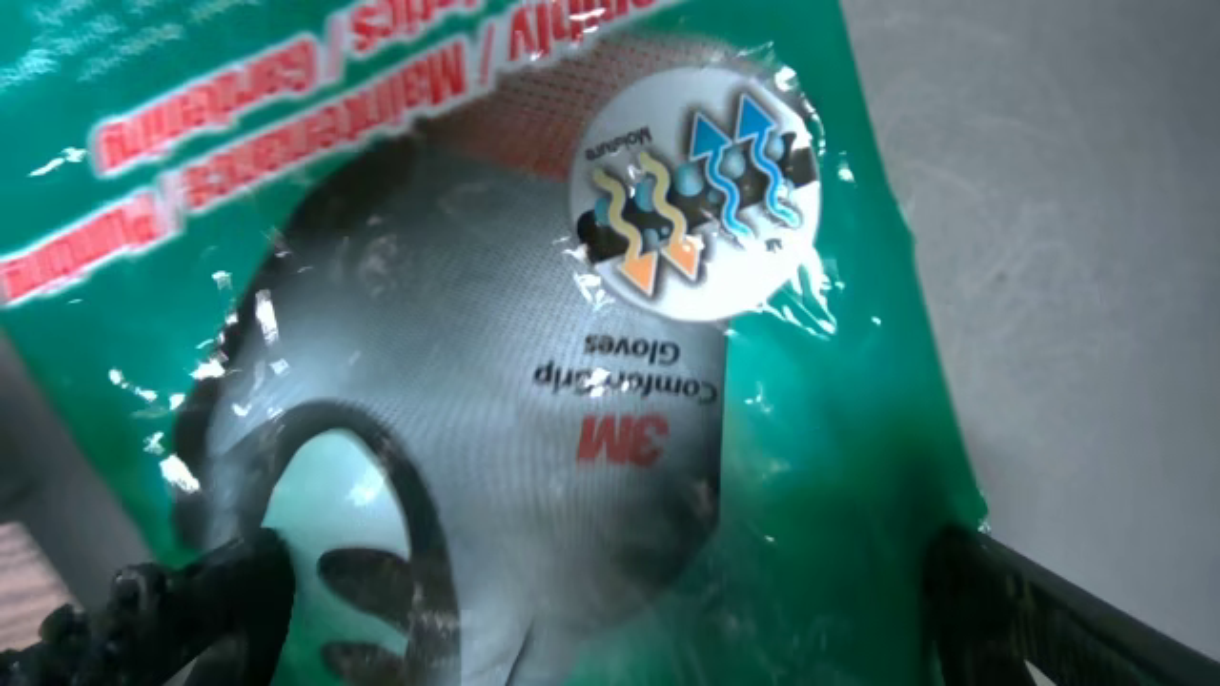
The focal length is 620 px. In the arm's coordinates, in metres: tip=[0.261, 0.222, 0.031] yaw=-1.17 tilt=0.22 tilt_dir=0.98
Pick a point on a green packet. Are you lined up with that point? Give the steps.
Green packet: at (464, 313)
Spot straight below the gripper: (606, 563)
Offset right in the image ≈ -0.022 m
Offset up in the image ≈ 0.037 m
Image right, in the arm's axes = (cos(yaw), sin(yaw)) = (cos(-1.17), sin(-1.17)) = (0.390, -0.921)
Image up, in the arm's axes = (-sin(yaw), cos(yaw)) = (0.921, 0.390)
Move = offset right * image right + offset up * image up = -0.022 * (0.390, -0.921) + 0.037 * (0.921, 0.390) = (0.025, 0.035) m
Target = tip + move = (0.261, 0.222) + (0.025, 0.035) = (0.286, 0.257) m
Length of the move = sqrt(0.025^2 + 0.035^2) = 0.043 m
Lined up (within 0.02 m)? 0.043 >= 0.02, so no
